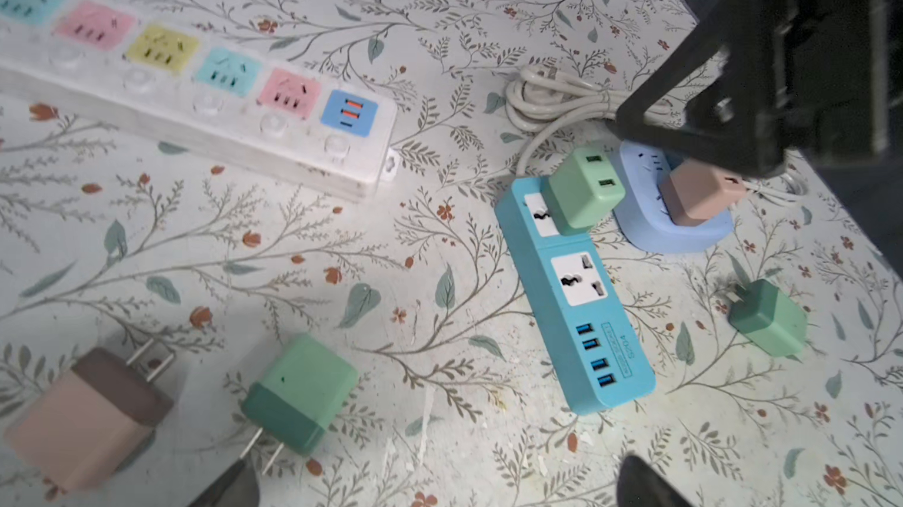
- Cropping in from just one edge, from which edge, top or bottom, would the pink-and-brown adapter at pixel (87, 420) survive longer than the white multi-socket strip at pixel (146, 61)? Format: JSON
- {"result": "top"}
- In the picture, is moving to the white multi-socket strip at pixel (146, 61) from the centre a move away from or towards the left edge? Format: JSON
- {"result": "towards"}
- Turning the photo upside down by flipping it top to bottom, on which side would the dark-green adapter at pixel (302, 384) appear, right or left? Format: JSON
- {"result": "left"}
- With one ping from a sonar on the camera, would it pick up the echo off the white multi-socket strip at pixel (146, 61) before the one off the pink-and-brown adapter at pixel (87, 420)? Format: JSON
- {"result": "no"}
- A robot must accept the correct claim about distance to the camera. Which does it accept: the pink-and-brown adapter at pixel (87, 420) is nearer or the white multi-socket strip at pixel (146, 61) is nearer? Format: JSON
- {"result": "the pink-and-brown adapter is nearer"}
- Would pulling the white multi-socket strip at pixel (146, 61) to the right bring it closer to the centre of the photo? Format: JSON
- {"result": "yes"}
